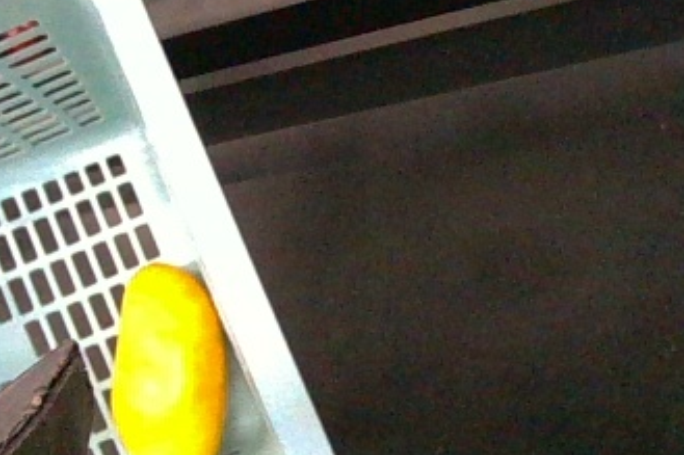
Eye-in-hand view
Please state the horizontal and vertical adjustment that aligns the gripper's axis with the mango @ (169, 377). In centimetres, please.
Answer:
left: 9.8 centimetres; down: 23.9 centimetres
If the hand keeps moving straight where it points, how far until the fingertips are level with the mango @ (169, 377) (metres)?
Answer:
~0.247 metres
